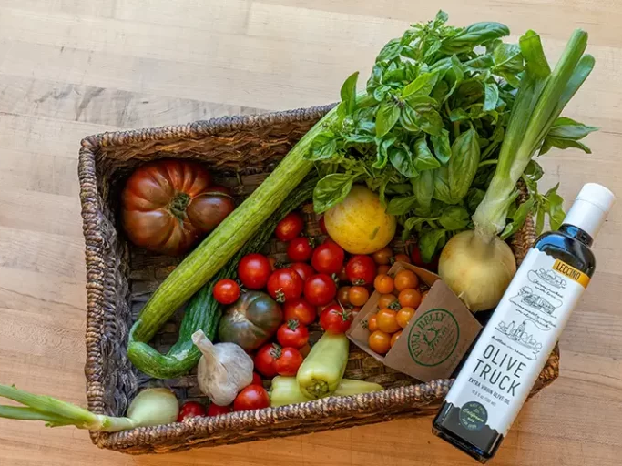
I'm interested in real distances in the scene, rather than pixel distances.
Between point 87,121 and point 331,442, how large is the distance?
70 centimetres

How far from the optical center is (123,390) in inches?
40.3

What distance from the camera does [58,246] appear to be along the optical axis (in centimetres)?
117

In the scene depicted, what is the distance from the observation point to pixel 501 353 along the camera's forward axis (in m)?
0.83

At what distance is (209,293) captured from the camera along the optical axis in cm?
107

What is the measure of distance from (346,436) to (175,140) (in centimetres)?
53

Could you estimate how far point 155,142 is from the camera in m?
1.03

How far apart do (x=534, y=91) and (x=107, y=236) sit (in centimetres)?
64

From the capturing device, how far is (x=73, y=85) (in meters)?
1.23

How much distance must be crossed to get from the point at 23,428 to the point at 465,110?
2.77ft

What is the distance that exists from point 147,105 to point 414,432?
72 centimetres

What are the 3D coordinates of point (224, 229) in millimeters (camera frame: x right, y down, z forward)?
(-132, -5, 1044)

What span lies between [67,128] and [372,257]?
59 centimetres

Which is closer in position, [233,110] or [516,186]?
[516,186]

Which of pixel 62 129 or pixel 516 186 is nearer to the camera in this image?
pixel 516 186

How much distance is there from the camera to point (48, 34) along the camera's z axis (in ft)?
4.10

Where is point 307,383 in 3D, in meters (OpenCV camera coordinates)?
(-0.01, 0.22, 0.98)

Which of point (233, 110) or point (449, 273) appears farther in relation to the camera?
point (233, 110)

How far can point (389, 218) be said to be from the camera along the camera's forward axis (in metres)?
1.02

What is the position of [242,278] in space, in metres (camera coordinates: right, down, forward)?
(-0.11, 0.07, 1.07)

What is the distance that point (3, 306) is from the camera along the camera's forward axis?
3.76 ft
